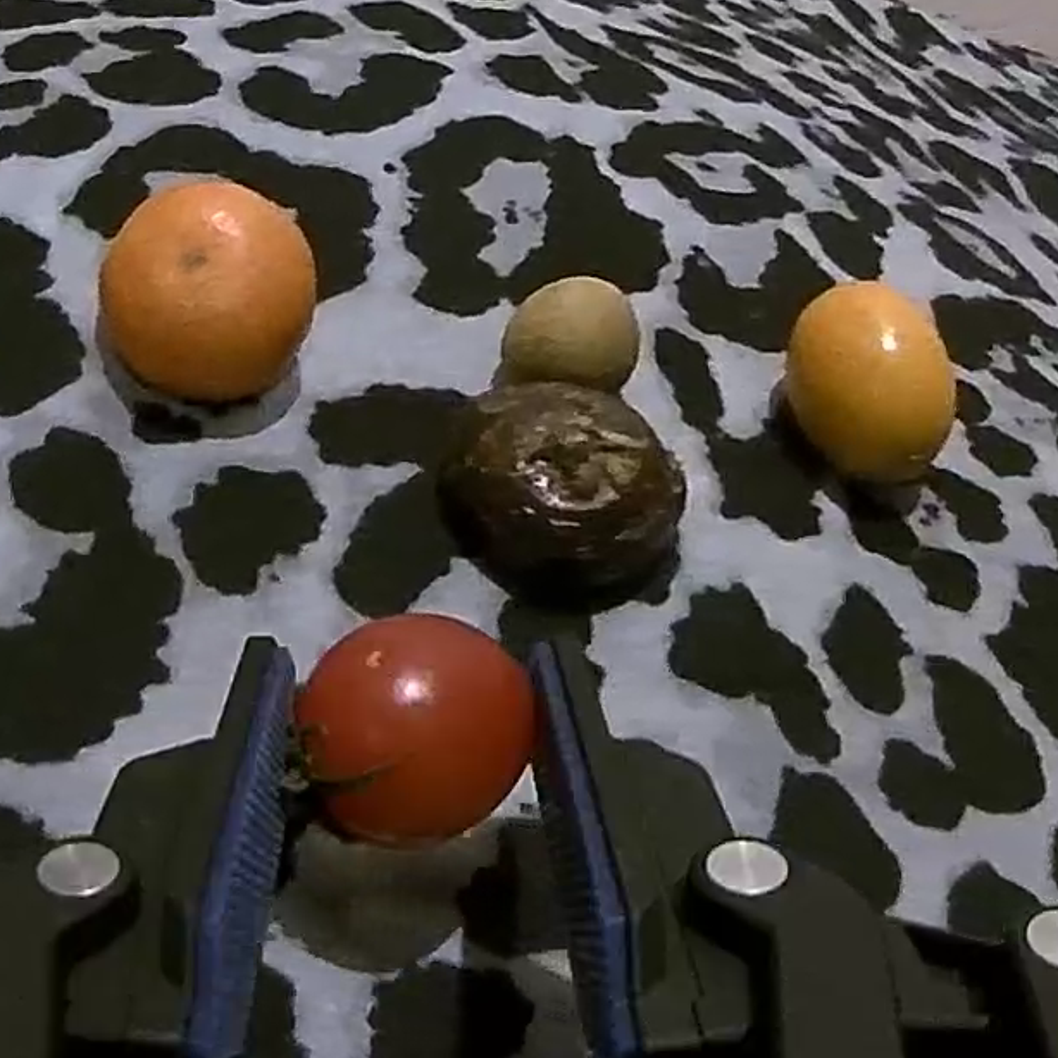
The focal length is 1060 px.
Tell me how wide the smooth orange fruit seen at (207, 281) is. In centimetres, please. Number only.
3.8
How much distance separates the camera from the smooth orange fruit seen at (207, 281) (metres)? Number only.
0.176
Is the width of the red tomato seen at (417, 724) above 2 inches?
No
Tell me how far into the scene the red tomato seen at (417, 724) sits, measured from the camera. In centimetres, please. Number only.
10.9
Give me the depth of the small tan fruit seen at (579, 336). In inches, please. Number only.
8.0
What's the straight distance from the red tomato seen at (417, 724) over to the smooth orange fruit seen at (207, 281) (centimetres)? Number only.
9.3
